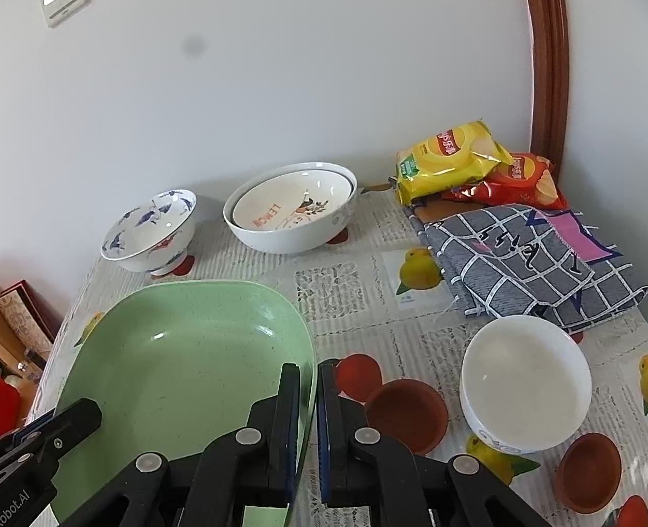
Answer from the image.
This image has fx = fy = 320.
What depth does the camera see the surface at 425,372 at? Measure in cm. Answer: Approx. 28.4 cm
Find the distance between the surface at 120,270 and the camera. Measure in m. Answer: Approx. 0.509 m
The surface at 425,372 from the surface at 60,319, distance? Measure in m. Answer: Approx. 0.942 m
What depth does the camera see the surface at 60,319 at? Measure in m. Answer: Approx. 0.675 m
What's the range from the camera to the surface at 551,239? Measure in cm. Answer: Approx. 33.3 cm
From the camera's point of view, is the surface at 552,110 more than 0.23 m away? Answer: Yes
